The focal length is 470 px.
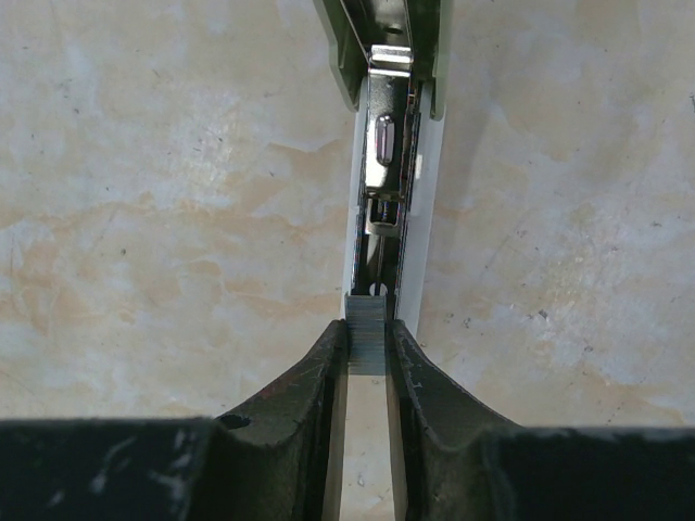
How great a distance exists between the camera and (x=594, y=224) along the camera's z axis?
15.9 cm

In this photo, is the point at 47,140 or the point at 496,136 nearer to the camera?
the point at 496,136

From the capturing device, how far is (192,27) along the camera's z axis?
172 mm

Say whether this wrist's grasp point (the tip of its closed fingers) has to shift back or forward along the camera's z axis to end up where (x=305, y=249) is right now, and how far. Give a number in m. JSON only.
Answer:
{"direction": "forward", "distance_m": 0.035}

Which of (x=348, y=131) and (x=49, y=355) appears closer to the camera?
(x=348, y=131)

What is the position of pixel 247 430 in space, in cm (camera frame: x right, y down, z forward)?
(-1.4, 2.4, 6.6)

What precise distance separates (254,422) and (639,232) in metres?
0.148

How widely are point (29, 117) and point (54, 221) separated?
4.2cm

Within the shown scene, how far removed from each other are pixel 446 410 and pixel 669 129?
133 millimetres

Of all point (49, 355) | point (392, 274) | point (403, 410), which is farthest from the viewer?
point (49, 355)

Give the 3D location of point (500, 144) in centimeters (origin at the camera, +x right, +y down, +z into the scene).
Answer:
(5.3, -4.0, 16.0)

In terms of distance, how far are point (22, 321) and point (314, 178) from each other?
0.503 feet

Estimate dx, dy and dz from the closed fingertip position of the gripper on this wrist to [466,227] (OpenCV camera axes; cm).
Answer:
(3.7, -3.4, 2.0)

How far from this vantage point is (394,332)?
126mm

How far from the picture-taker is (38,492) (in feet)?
0.105

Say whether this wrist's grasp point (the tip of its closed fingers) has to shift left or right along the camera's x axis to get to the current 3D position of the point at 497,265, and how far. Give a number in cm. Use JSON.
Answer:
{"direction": "right", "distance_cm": 4.9}

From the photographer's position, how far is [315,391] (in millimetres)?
88

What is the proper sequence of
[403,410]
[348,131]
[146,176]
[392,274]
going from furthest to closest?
[146,176] > [348,131] > [392,274] > [403,410]

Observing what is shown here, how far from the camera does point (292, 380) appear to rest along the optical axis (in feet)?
0.309

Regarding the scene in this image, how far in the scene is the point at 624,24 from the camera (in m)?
0.143

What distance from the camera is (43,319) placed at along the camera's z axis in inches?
8.60

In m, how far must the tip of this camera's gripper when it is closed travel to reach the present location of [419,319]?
0.039

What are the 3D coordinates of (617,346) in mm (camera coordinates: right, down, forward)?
(101, 32, 168)

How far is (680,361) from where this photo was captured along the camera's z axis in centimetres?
16.4

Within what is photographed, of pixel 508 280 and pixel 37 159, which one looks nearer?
pixel 508 280

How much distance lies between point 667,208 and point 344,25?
0.125 metres

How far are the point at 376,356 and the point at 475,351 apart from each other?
5.4 cm
